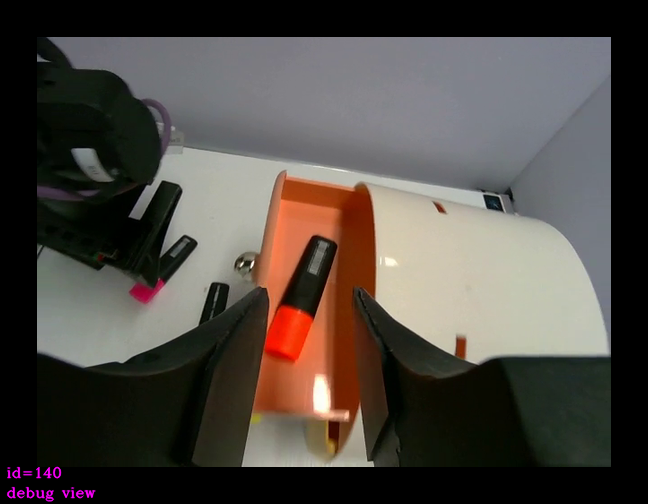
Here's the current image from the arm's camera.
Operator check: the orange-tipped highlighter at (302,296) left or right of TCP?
It's left for the orange-tipped highlighter at (302,296).
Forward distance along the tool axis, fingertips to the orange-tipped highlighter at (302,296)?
Roughly 6.2cm ahead of the tips.
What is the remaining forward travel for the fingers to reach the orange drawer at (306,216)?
Roughly 14.7cm ahead of the tips.
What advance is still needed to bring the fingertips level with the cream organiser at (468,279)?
It's 5.1cm.
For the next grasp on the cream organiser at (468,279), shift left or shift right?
Should be right.
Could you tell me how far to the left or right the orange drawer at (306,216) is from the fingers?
For the orange drawer at (306,216): 1.1cm to the left.
